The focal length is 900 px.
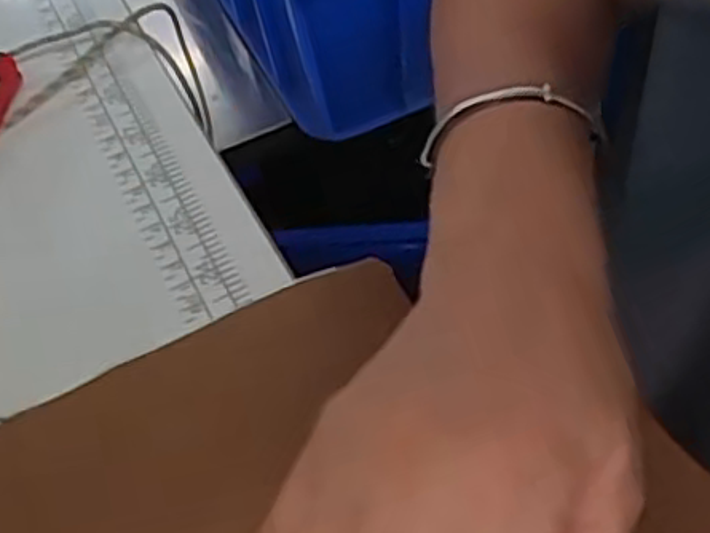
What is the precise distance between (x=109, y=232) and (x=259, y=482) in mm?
118

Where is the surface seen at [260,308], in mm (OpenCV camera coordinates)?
(-31, 14, 312)

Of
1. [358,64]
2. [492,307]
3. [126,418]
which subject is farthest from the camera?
[358,64]

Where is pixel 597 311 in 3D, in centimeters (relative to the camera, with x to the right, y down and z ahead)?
(6.5, 1.2, 23.8)

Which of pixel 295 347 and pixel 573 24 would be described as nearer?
pixel 295 347

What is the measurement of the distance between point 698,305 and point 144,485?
0.311m

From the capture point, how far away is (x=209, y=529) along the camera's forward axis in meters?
0.269

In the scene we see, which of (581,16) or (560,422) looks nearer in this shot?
(560,422)

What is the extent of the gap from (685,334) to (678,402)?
0.148ft

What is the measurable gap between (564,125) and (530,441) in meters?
0.122

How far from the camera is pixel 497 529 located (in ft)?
0.632

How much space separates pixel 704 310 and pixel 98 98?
311 millimetres

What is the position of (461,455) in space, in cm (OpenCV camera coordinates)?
(2.3, 4.1, 19.6)

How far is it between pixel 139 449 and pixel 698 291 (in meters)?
0.318

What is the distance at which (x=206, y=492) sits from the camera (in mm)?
275

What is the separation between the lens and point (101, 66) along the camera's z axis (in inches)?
15.16

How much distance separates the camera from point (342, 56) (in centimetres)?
63.3

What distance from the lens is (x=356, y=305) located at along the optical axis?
1.024 feet

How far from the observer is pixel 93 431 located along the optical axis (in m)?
0.292

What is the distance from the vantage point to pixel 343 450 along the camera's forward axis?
225 millimetres

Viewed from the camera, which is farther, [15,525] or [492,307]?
[15,525]

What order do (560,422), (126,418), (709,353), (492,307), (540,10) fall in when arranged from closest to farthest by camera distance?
(560,422)
(492,307)
(126,418)
(540,10)
(709,353)

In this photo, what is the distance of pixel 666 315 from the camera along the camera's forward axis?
47.8cm
